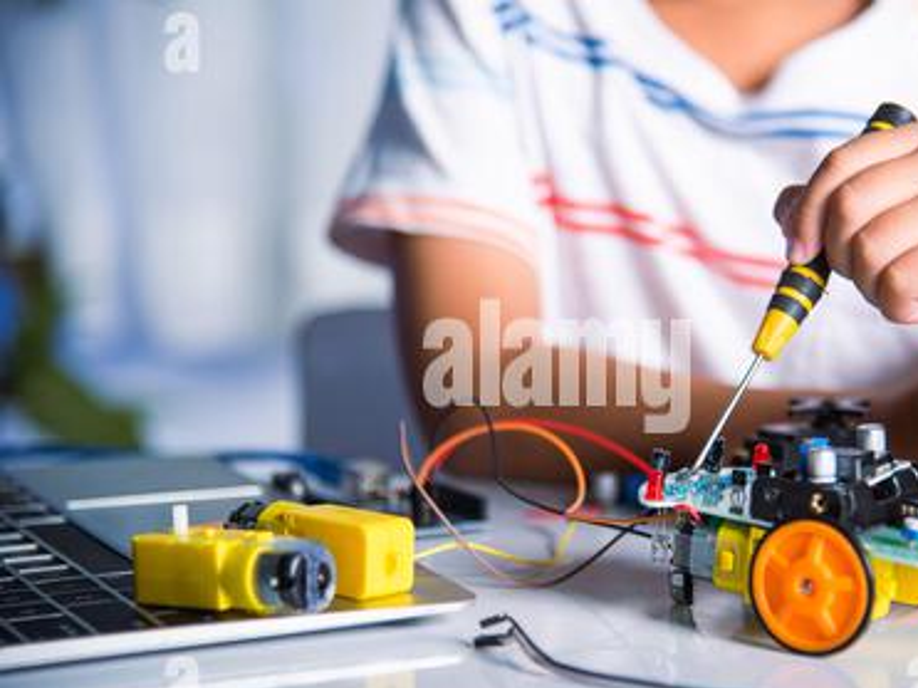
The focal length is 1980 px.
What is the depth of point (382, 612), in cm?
64.2
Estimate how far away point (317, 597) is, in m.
0.629
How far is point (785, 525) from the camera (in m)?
0.618
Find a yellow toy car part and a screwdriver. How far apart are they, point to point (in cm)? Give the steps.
Yellow toy car part: at (231, 570), depth ≈ 62.5 cm
Screwdriver: at (795, 295), depth ≈ 67.7 cm
Gap across the image ≈ 20.5 cm
Depth gap = 67.7 - 62.5 = 5.2 cm
Total distance = √(gap across the image² + depth gap²) = √(20.5² + 5.2²) = 21.1 cm
